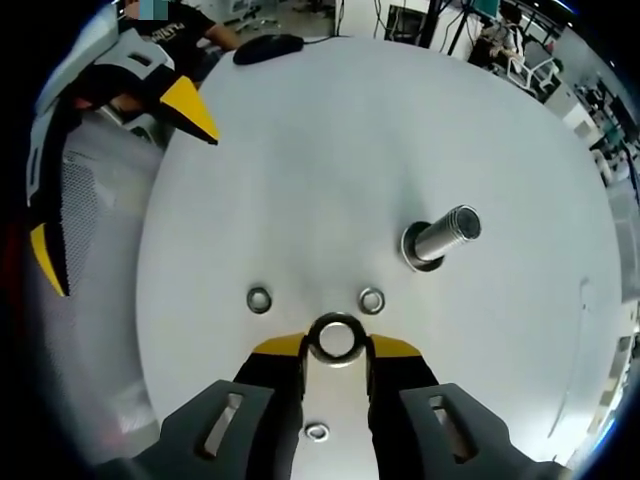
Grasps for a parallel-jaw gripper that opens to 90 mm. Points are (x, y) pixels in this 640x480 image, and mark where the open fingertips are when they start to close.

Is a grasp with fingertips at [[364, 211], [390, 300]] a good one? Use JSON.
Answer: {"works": false, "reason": "misses"}

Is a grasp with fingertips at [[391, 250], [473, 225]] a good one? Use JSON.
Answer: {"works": true}

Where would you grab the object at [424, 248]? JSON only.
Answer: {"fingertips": [[420, 201], [445, 283]]}

